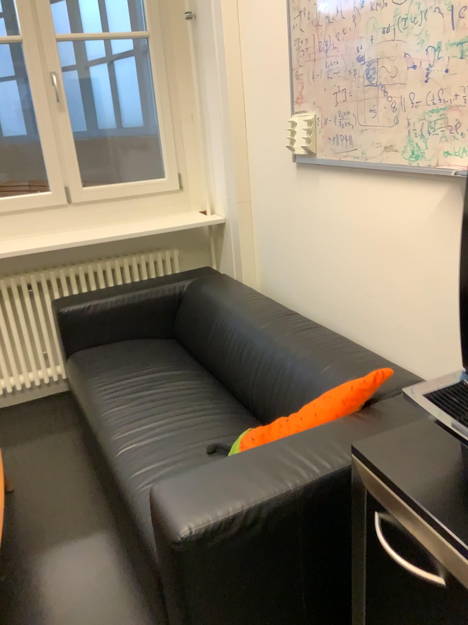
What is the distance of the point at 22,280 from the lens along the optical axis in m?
2.60

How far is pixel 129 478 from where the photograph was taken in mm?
1559

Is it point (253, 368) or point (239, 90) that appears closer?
point (253, 368)

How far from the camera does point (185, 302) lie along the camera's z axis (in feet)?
8.40

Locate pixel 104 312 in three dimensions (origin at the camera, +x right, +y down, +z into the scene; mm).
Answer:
(-604, 32, 2451)

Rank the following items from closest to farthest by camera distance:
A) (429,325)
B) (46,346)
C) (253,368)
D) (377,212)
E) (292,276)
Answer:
(429,325) → (377,212) → (253,368) → (292,276) → (46,346)

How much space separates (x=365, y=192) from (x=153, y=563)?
4.04 feet

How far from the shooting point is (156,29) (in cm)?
271

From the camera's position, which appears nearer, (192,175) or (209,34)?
(209,34)

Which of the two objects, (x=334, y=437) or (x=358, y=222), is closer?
(x=334, y=437)

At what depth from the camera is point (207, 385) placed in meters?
2.10

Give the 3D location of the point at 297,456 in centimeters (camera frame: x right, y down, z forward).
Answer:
(15, 36, 123)

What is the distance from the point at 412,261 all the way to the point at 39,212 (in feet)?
6.54

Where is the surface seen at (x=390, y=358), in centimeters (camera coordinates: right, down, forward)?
(50, 17, 166)

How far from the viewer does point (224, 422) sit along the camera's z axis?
1.81m

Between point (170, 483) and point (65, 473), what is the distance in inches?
49.9

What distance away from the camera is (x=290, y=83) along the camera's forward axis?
1864 mm

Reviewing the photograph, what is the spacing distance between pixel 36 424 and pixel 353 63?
2.21 metres

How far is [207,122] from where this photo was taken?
2701 millimetres

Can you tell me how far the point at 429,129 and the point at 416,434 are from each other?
80 centimetres

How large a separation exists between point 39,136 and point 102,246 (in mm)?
623

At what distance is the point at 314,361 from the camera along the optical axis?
1700 mm

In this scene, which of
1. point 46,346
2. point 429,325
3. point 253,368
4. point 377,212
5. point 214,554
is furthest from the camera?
point 46,346
